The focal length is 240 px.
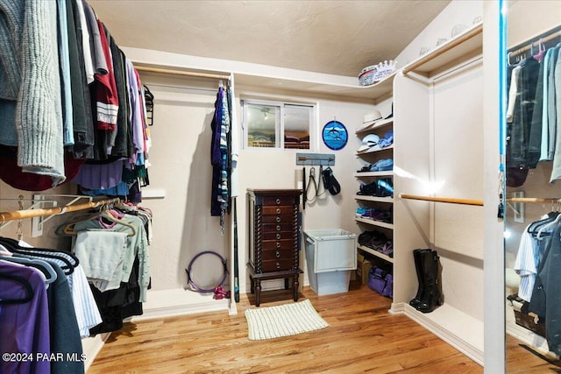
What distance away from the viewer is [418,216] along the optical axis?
2303mm

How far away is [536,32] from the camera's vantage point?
1.21 m

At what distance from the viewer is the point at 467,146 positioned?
2.03 metres

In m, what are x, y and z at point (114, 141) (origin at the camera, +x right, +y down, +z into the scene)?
(-0.79, -0.22, 1.15)

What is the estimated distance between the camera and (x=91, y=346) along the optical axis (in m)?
1.60

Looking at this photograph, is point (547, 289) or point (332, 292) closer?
point (547, 289)

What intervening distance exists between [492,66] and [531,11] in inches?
17.8

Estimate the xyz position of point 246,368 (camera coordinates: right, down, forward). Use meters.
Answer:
(-0.21, 1.14, 1.52)

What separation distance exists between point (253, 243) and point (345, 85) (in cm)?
195

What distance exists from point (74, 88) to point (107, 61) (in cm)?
37

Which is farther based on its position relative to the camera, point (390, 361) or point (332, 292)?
point (332, 292)

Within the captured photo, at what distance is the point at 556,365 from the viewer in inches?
44.9

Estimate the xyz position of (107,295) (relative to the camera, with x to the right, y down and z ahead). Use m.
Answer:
(-1.05, 0.66, 1.46)

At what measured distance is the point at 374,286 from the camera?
2.60 metres

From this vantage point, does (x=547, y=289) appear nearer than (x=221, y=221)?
Yes

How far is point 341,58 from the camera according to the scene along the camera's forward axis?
258 centimetres

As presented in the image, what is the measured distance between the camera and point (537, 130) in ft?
3.93

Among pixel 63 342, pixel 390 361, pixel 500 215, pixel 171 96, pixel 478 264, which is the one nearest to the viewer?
pixel 63 342

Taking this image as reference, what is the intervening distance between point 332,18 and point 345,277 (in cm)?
251

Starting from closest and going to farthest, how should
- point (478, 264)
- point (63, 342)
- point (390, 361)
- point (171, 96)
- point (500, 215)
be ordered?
point (63, 342) → point (500, 215) → point (390, 361) → point (478, 264) → point (171, 96)

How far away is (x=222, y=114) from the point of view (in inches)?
82.2

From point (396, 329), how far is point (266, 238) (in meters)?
1.29

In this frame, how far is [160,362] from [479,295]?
2.42m
